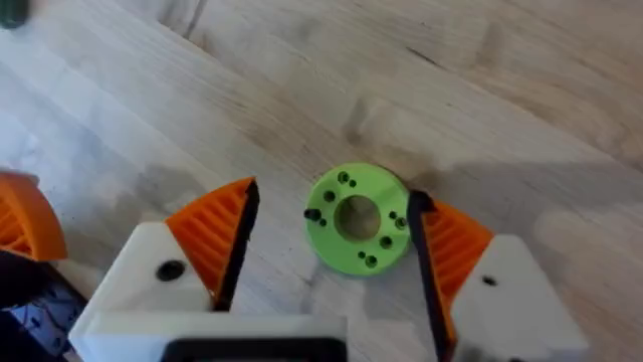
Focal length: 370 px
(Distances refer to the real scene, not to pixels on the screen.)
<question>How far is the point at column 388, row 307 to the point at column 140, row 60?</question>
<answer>Approx. 337 mm</answer>
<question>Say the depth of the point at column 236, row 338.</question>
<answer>Approx. 112 mm</answer>
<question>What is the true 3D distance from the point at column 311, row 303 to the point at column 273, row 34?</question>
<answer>Approx. 241 mm</answer>
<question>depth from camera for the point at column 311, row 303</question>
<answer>Approx. 318 mm</answer>
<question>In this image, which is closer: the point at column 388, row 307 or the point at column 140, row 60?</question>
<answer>The point at column 388, row 307</answer>
